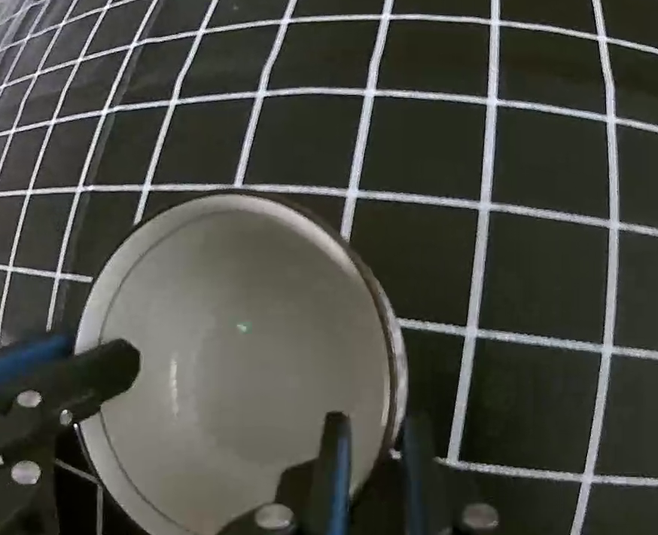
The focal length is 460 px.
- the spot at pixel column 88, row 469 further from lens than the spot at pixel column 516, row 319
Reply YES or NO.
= YES
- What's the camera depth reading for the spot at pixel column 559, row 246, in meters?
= 0.154
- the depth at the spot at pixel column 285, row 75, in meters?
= 0.203
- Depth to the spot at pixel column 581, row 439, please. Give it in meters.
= 0.136
